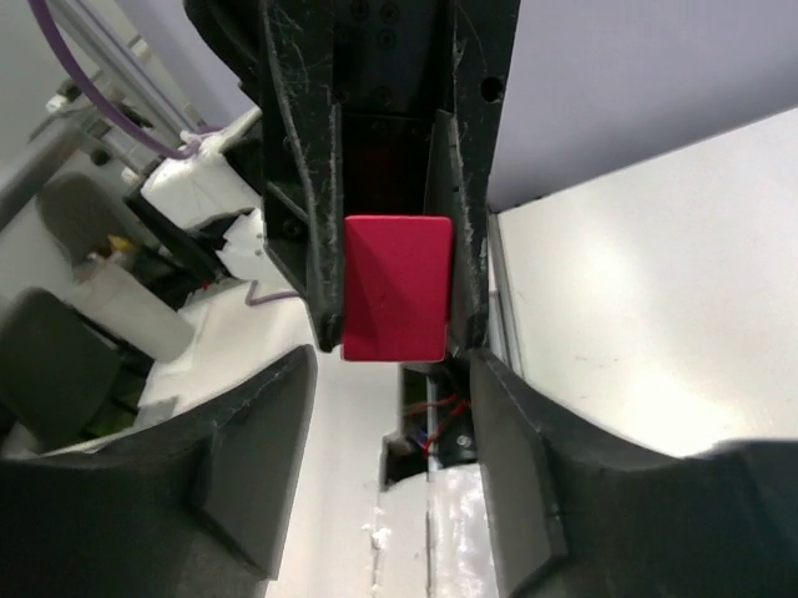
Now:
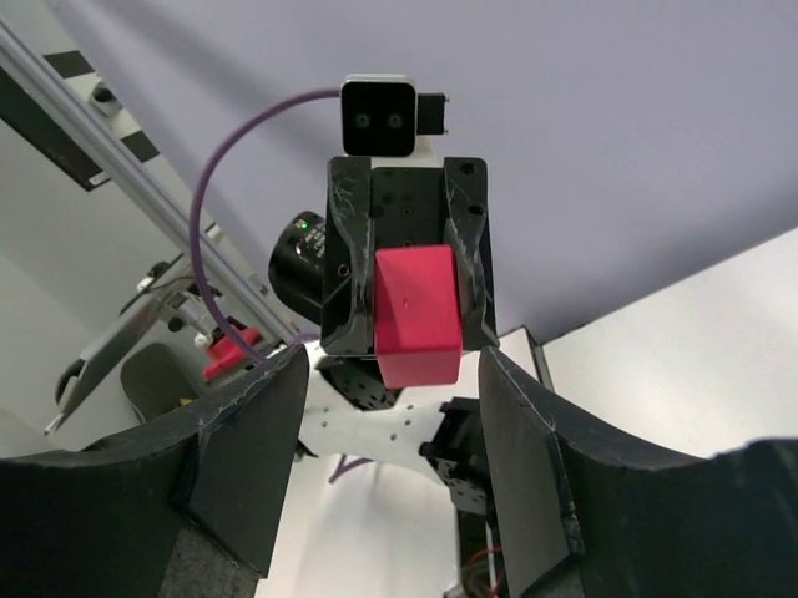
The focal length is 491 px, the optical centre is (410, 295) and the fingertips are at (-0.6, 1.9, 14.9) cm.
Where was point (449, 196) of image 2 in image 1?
[457, 52]
